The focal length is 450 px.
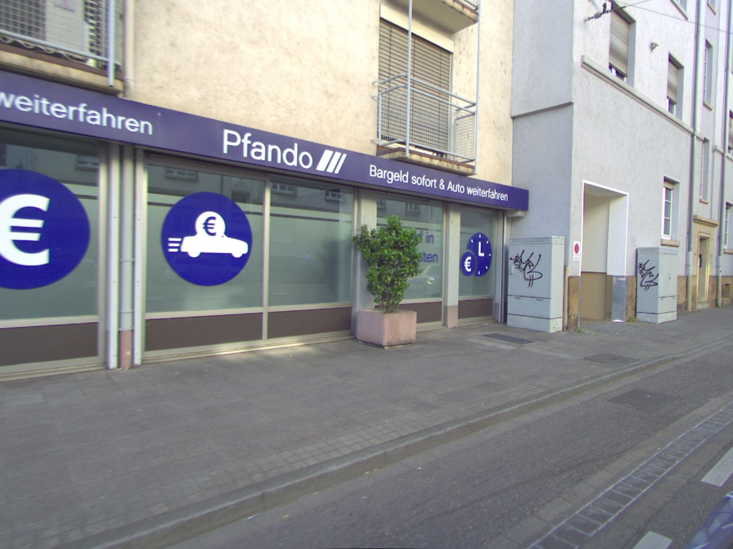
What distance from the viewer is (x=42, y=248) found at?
489cm

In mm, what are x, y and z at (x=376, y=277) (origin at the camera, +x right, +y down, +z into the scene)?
(167, 48, 7600)

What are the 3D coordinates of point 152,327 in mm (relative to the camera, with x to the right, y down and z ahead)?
(-2608, 618, 5603)

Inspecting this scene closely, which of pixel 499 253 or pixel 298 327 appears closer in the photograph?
pixel 298 327

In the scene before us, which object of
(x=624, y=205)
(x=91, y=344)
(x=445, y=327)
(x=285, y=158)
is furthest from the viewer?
(x=624, y=205)

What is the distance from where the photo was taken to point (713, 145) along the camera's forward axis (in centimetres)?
1542

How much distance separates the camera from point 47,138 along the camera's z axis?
16.1 ft

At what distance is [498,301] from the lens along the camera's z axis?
10165 mm

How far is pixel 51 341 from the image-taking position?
4951 mm

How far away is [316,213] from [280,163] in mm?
1238

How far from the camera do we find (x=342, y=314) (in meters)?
7.41

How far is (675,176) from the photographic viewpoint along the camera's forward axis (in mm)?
13246

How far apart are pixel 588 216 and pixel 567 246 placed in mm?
3115

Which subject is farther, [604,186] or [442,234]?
[604,186]

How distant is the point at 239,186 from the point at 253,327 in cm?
319

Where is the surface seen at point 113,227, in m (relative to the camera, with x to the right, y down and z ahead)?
(-2.85, -0.51, 5.18)

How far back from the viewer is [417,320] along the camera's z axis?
7197mm

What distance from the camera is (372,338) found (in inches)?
277

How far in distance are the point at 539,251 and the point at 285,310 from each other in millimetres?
5375

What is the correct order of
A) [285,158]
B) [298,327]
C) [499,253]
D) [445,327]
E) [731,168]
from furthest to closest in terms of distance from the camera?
[731,168] → [499,253] → [445,327] → [298,327] → [285,158]

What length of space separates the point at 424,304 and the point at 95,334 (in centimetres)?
539

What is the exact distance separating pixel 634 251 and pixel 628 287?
96 cm

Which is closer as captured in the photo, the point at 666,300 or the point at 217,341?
the point at 217,341
